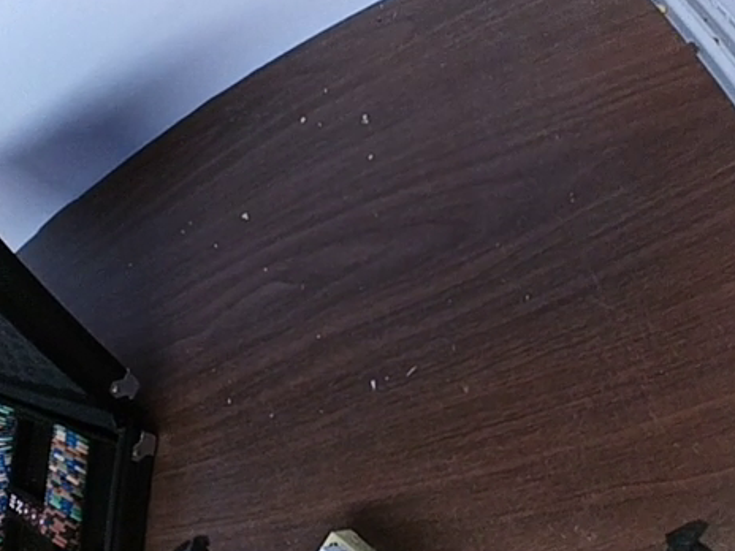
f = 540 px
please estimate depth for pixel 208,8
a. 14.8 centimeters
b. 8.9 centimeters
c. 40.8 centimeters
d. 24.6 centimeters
c

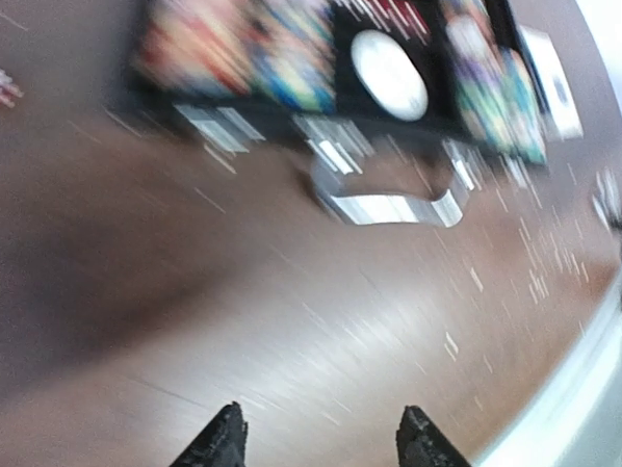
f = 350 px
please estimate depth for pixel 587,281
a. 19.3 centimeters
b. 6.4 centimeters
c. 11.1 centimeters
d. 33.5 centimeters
d

